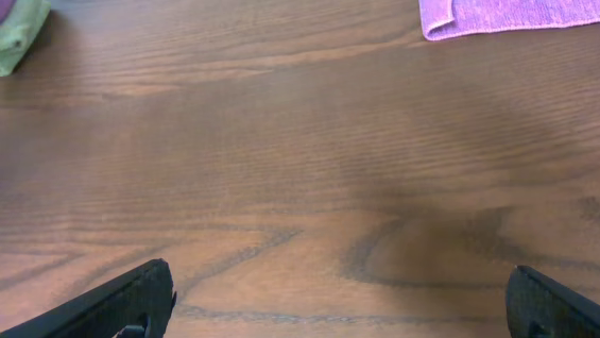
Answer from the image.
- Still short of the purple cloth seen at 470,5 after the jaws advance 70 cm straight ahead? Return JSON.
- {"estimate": false}
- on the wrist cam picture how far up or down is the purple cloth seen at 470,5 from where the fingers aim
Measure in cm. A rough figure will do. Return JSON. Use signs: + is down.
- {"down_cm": -7}
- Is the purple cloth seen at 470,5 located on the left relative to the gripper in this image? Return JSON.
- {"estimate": false}
